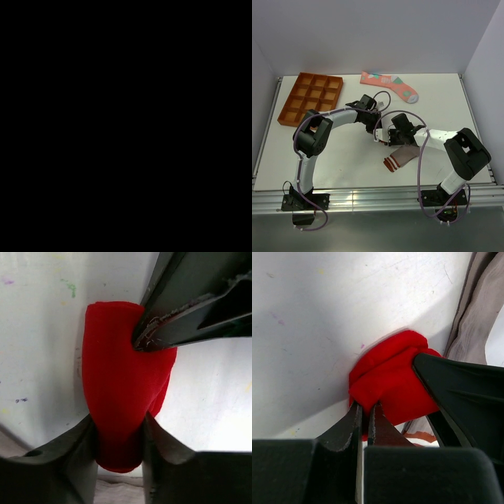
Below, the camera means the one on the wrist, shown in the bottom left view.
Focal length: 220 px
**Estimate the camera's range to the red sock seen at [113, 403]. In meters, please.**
The red sock seen at [113, 403] sits 0.110 meters from the camera.

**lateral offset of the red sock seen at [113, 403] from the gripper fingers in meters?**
Taken left-right from the claw, the red sock seen at [113, 403] is located 0.002 meters left.

